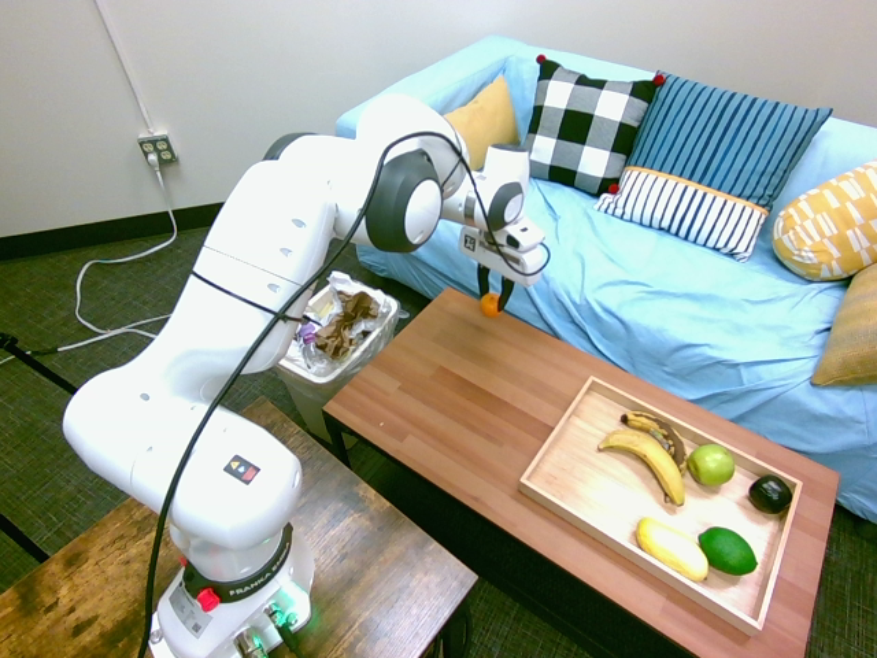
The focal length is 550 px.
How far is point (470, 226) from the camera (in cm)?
98.2
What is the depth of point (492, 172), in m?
0.966
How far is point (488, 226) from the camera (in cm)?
96.0
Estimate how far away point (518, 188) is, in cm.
97.4
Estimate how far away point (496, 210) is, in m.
0.939
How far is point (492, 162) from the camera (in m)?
0.978
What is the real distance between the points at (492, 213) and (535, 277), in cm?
20.4
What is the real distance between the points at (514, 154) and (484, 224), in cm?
14.0
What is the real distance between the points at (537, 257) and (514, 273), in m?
0.060
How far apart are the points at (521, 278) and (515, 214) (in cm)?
15.9
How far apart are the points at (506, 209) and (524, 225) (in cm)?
13.8
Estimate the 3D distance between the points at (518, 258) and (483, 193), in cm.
18.6
